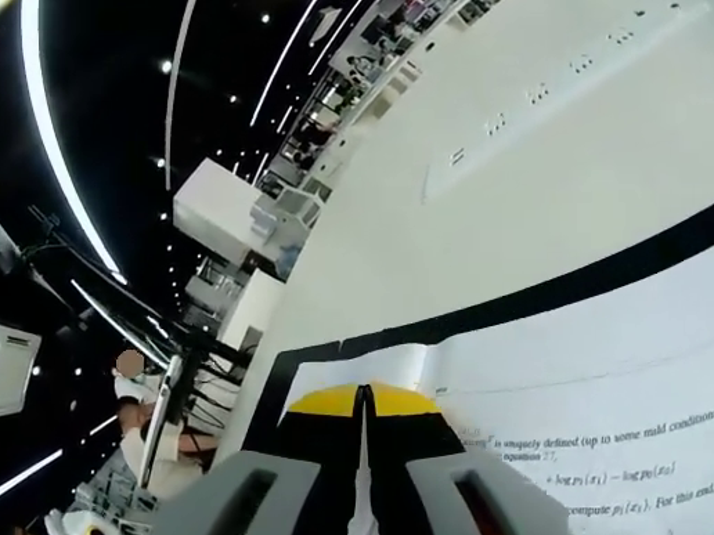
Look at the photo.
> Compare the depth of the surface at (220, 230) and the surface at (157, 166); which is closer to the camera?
The surface at (157, 166)
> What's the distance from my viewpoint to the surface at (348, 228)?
Approximately 37.4 cm
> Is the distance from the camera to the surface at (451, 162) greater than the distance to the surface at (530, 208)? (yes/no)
Yes
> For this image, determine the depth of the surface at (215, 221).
Approximately 401.2 cm
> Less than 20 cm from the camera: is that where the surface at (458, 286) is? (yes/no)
Yes
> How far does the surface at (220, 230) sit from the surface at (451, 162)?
Approximately 440.6 cm
